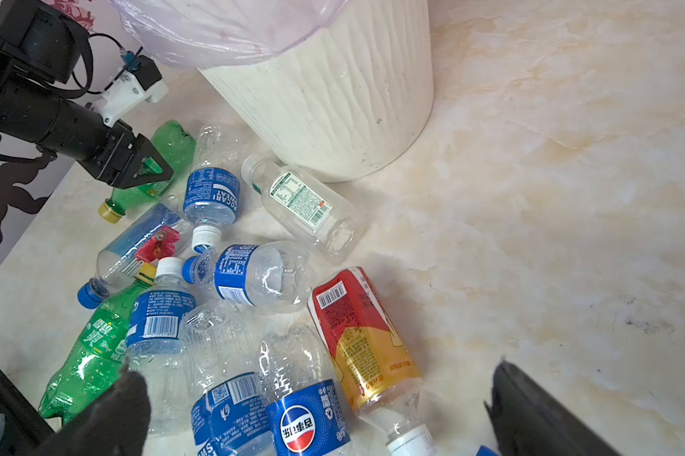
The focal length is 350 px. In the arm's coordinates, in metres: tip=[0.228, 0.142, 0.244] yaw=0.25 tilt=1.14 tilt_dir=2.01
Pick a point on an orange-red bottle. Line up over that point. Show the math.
Orange-red bottle: at (361, 338)
Where the gripper would land: (423, 431)
Gap right in the picture ≈ -0.033 m
Gap up in the picture ≈ 0.055 m
Picture right, in the arm's axes = (cos(yaw), sin(yaw)) = (cos(0.25), sin(0.25)) = (0.969, 0.247)
Picture up, in the arm's axes = (-sin(yaw), cos(yaw)) = (-0.247, 0.969)
Move = gap right · picture right + gap up · picture up = -0.033 · (0.969, 0.247) + 0.055 · (-0.247, 0.969) = (-0.046, 0.045) m
Goal = tip + move = (0.228, 0.142) + (-0.046, 0.045) = (0.182, 0.187) m
Length of the move = √((-0.046)² + 0.045²) = 0.064 m
Lined up before moving (within 0.02 m)? 0.064 ≥ 0.02, so no
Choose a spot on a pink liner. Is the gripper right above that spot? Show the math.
Pink liner: at (292, 16)
Where the gripper would land: (423, 431)
Gap right in the picture ≈ -0.022 m
Gap up in the picture ≈ 0.208 m
Picture right, in the arm's axes = (cos(yaw), sin(yaw)) = (cos(0.25), sin(0.25)) = (0.969, 0.247)
Picture up, in the arm's axes = (-sin(yaw), cos(yaw)) = (-0.247, 0.969)
Move = gap right · picture right + gap up · picture up = -0.022 · (0.969, 0.247) + 0.208 · (-0.247, 0.969) = (-0.073, 0.196) m
Goal = tip + move = (0.228, 0.142) + (-0.073, 0.196) = (0.155, 0.338) m
Length of the move = √((-0.073)² + 0.196²) = 0.209 m
Lined up (within 0.02 m)? 0.209 ≥ 0.02, so no
